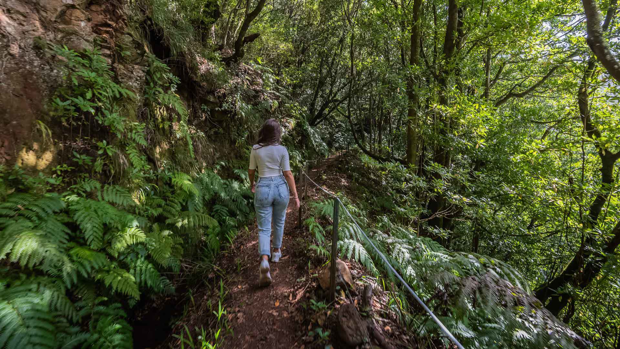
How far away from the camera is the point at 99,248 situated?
8.91ft

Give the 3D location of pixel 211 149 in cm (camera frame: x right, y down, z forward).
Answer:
(-235, -59, 584)

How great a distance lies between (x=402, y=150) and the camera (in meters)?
11.7

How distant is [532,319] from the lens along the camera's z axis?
213cm

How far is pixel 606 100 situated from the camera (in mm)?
5723

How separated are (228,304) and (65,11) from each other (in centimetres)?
435

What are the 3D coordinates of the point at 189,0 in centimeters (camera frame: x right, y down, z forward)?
(-282, -407, 575)

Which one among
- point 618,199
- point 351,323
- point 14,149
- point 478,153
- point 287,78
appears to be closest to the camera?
point 351,323

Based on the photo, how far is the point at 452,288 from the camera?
234cm

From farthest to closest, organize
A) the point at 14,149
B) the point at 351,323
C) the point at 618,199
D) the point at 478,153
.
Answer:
the point at 478,153 > the point at 618,199 > the point at 14,149 > the point at 351,323

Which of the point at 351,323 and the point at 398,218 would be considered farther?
the point at 398,218

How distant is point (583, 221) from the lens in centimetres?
569

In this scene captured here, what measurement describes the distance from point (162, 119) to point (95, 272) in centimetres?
283

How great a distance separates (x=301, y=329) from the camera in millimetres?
2441

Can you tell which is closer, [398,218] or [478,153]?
[398,218]

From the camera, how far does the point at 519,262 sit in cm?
853

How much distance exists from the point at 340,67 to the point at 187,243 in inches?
457

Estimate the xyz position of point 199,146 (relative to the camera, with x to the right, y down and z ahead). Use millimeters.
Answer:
(-2436, -621, 5383)

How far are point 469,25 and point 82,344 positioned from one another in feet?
31.6

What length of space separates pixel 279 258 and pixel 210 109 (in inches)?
167

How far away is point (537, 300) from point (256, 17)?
41.9 feet

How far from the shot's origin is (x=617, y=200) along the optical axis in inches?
237

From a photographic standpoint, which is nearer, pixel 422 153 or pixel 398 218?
pixel 398 218
